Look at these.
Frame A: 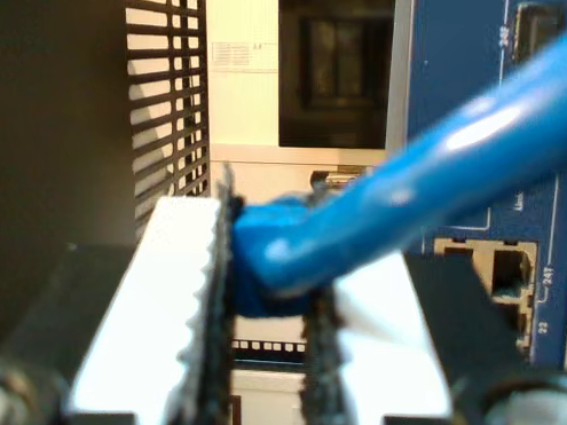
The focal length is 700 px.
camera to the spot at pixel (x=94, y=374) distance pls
73 mm
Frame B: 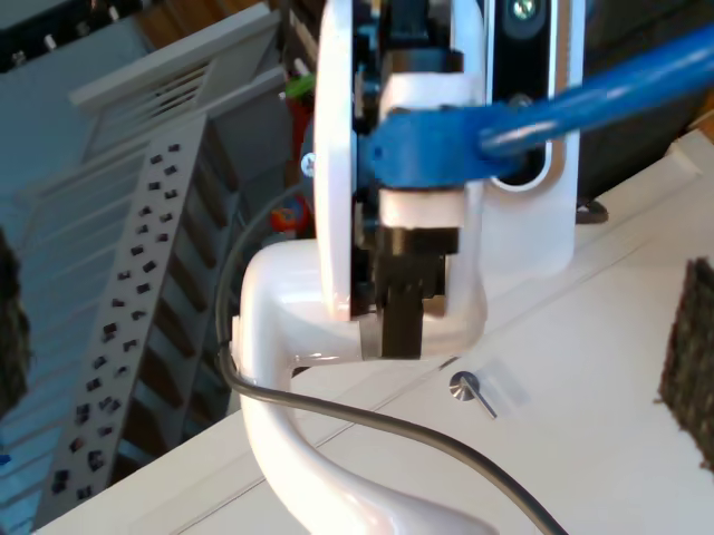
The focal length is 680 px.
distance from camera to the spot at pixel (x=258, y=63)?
2952 mm
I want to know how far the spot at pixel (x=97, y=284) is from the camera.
2590 mm
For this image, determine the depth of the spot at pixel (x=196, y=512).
1133 mm
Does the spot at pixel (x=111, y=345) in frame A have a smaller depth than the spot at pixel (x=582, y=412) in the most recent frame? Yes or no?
yes
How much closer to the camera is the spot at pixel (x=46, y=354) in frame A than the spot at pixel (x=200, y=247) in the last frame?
2759 mm
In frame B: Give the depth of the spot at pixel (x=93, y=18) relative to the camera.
451 mm
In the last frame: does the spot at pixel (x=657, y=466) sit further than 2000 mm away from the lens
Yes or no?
no
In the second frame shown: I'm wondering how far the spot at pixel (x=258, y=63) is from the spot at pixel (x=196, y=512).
2232 mm
